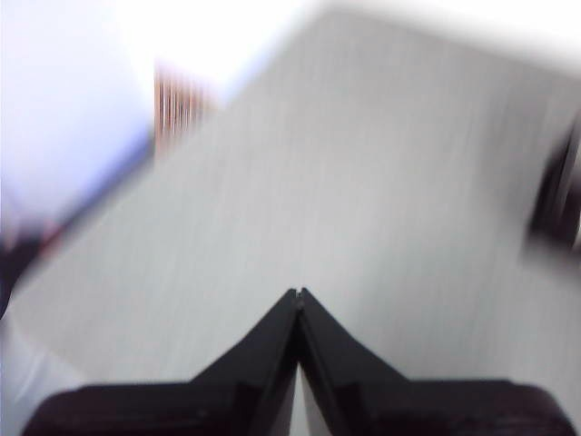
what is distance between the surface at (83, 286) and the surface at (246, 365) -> 38.7 cm
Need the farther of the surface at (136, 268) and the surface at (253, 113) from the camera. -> the surface at (253, 113)
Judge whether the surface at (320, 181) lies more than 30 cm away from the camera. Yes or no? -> yes
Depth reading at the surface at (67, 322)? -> 39.1 cm
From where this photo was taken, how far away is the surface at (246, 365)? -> 8.4 cm
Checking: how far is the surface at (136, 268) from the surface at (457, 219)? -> 35.1 cm
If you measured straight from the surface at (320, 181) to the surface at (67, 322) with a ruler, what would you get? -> 30.2 cm
